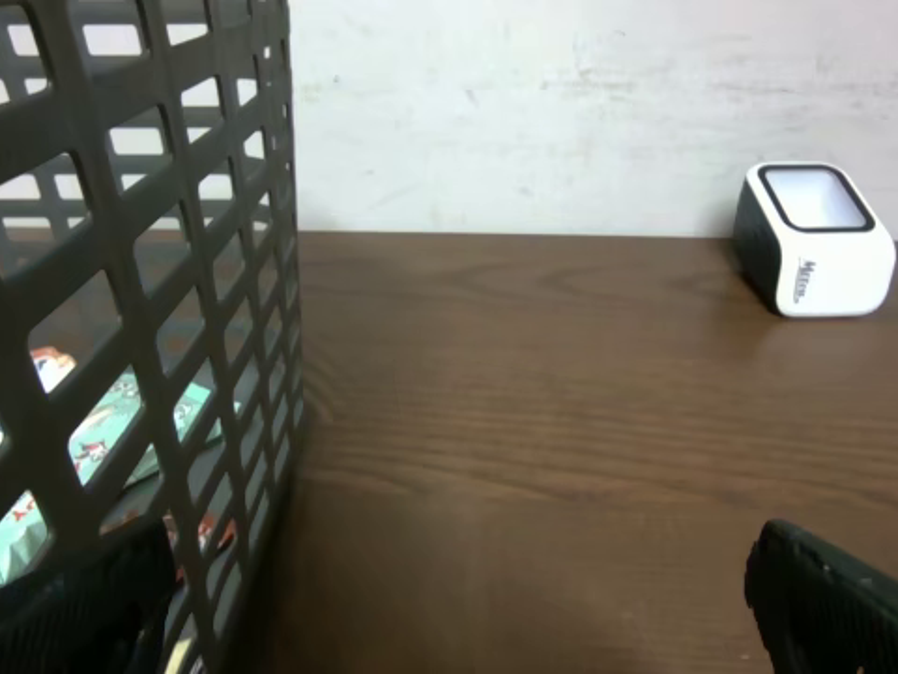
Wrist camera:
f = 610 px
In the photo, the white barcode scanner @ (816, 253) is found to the right of the gripper.
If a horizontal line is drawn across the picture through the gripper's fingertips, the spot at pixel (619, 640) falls below it.
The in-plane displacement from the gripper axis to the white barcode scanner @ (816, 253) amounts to 10.4 in to the right and 2.7 in down.
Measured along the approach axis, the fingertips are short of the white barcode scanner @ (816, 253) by 14.0 in.
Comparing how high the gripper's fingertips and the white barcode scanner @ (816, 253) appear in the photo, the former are lower.
